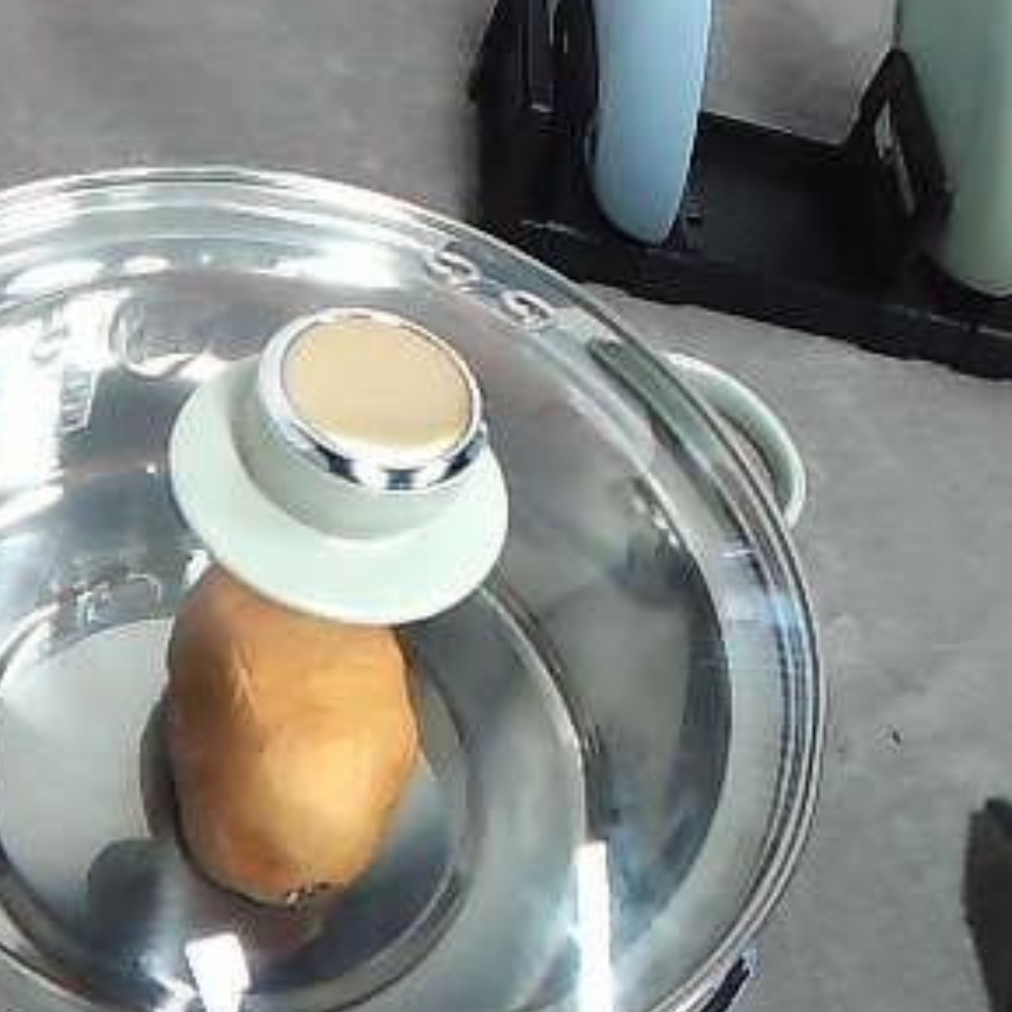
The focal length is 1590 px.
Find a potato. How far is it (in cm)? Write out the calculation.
Position in the image: (288, 733)
Edge pixels: (164, 709), (399, 791)
Apparent size = sqrt((399 - 164)^2 + (791 - 709)^2) = 249 px
Physical size: about 6.2 cm
Depth = focal length * physical size / apparent size = 1590 * 6.2 / 249 = 39.6 cm
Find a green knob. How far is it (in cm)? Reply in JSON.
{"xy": [358, 456], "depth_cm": 29.8}
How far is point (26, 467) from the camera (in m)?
0.417
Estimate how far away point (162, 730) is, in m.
0.426
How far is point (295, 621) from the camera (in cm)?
37.2
